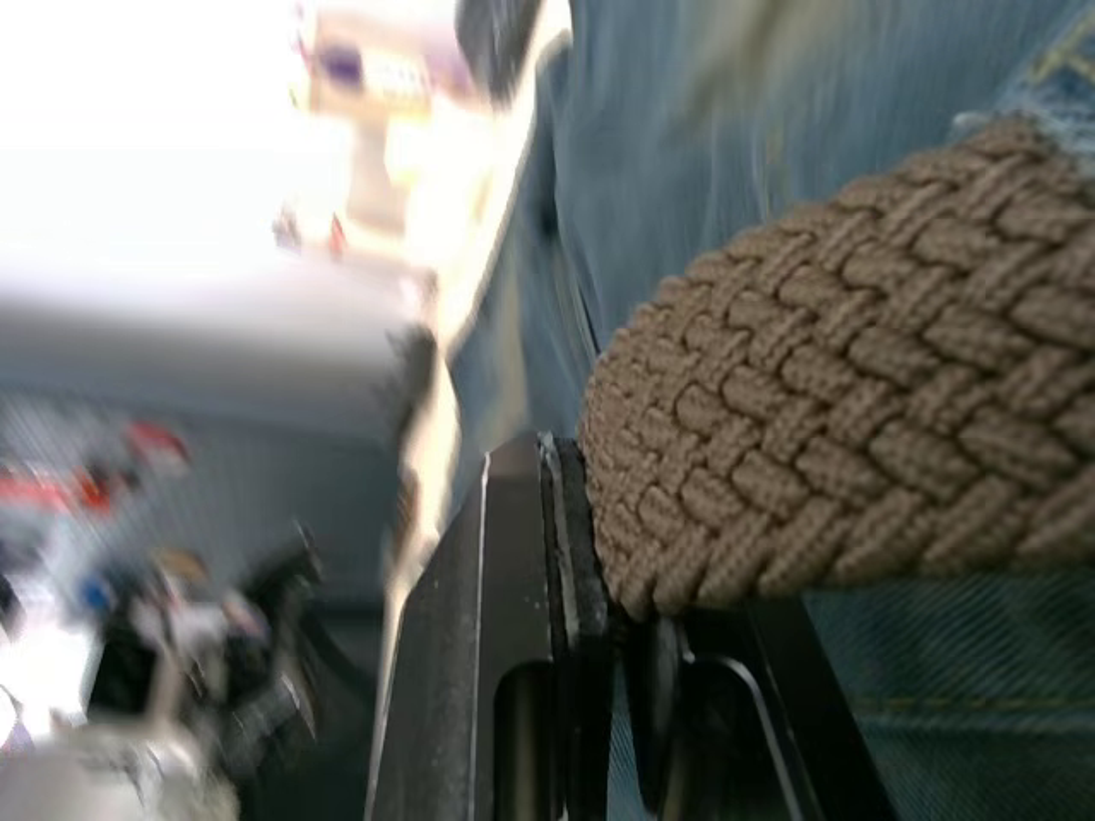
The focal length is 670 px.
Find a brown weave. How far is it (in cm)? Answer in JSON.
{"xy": [852, 401], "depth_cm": 5.3}
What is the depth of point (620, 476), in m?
0.066
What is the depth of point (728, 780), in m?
0.062
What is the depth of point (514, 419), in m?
0.374
